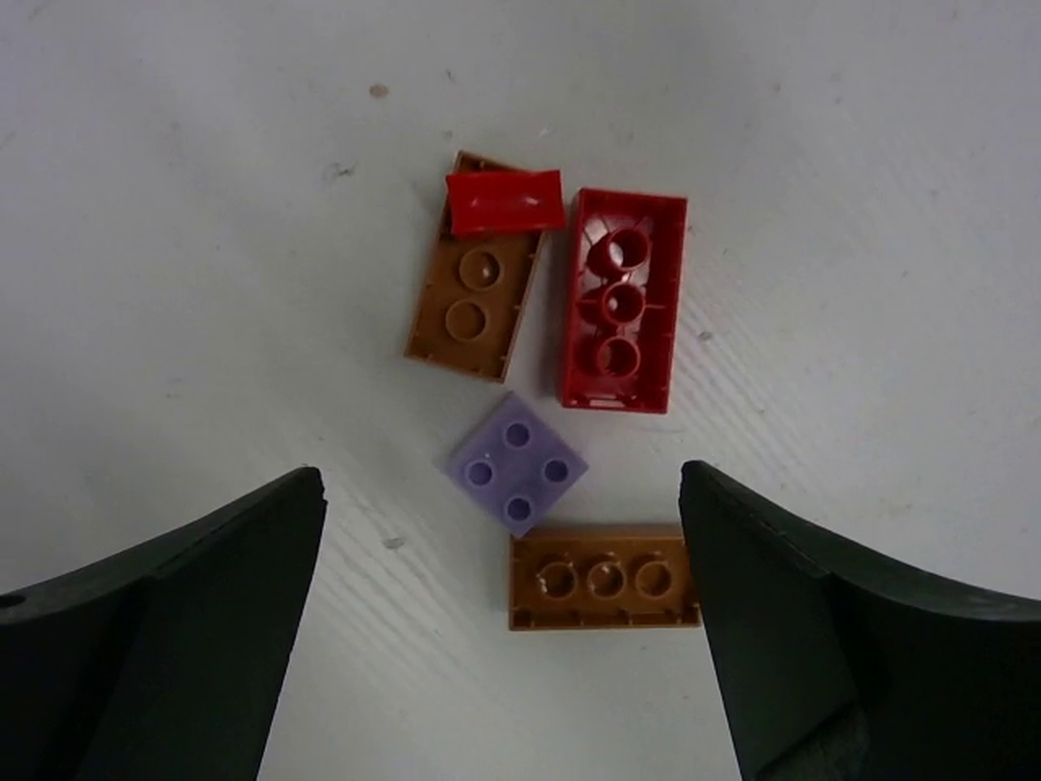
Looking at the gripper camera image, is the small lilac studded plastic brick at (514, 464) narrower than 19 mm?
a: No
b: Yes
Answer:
a
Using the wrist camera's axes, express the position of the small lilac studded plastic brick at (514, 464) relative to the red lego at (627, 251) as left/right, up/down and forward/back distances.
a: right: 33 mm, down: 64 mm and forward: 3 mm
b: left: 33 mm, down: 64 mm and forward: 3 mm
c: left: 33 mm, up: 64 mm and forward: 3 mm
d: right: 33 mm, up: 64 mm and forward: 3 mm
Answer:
b
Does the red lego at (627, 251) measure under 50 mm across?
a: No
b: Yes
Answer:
b
